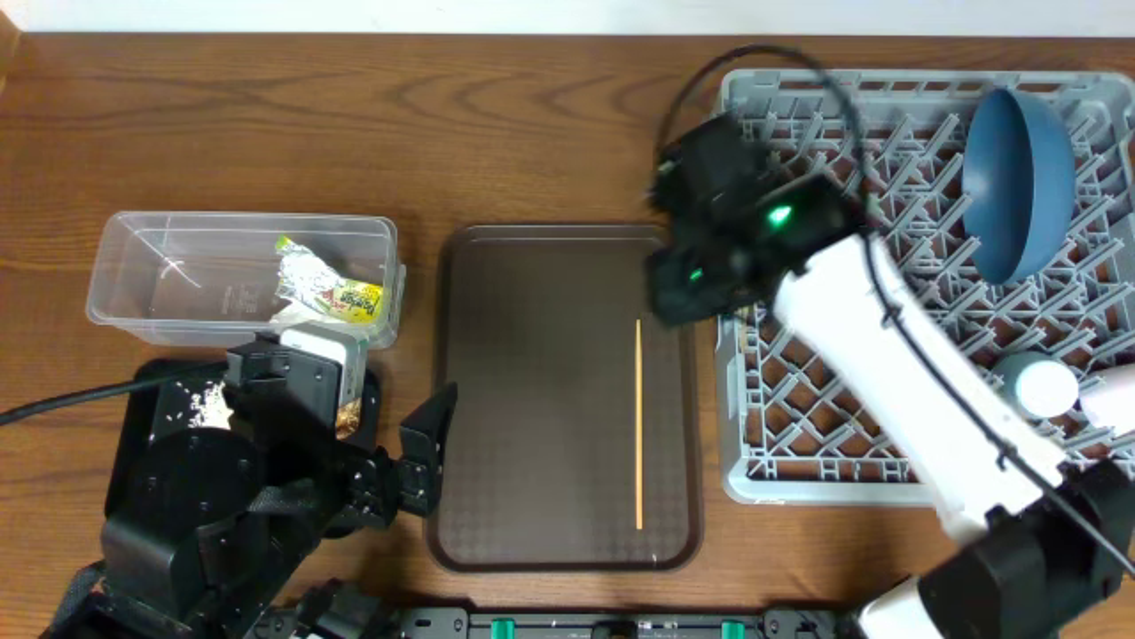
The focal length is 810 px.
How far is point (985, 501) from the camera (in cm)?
42.1
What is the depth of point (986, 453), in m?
0.432
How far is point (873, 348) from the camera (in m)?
0.469
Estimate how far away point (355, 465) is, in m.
0.469
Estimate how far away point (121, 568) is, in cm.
35.5
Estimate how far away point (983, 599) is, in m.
0.428
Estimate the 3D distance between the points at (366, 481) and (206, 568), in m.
0.116
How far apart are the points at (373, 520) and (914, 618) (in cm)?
39.1
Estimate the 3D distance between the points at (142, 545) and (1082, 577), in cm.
48.4
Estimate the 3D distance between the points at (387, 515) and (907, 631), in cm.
40.0
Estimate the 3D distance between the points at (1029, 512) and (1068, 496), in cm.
3.8
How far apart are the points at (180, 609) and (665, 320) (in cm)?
42.7
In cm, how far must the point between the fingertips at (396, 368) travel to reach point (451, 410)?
5.4
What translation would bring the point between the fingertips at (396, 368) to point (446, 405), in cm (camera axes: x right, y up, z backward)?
4.0, -2.2, 4.0
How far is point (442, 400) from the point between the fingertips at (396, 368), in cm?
6.2
